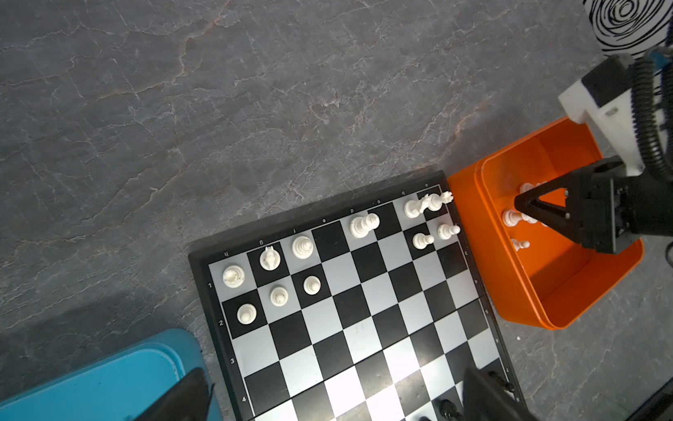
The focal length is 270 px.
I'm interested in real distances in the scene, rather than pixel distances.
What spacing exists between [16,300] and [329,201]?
0.887 ft

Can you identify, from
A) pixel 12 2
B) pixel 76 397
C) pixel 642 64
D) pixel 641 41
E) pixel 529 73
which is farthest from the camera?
pixel 641 41

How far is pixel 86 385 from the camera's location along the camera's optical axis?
21.2 centimetres

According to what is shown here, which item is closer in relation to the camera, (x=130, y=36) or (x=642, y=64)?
(x=642, y=64)

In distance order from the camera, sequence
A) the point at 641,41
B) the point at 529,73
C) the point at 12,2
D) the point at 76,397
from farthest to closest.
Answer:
1. the point at 641,41
2. the point at 529,73
3. the point at 12,2
4. the point at 76,397

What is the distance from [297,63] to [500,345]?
375 millimetres

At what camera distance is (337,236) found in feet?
0.89

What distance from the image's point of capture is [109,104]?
25.8 cm

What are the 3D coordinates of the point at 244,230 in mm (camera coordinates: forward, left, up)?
(268, 90, -19)

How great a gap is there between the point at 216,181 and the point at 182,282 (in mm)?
93

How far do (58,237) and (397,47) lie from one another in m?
0.40

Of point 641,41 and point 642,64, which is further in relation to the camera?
point 641,41

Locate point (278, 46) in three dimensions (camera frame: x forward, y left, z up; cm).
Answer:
(31.4, 6.5, 17.1)

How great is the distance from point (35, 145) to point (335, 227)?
0.27 metres

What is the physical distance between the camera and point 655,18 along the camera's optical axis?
0.45 meters

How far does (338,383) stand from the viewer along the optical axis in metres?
0.25

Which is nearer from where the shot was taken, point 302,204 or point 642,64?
point 642,64

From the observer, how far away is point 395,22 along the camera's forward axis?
0.36 m

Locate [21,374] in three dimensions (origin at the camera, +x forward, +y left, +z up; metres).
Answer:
(0.205, 0.244, -0.119)

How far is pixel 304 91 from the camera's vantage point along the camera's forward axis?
0.31m

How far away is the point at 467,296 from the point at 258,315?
0.22 metres

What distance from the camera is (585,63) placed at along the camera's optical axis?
451 mm

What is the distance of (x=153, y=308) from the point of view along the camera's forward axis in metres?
0.23
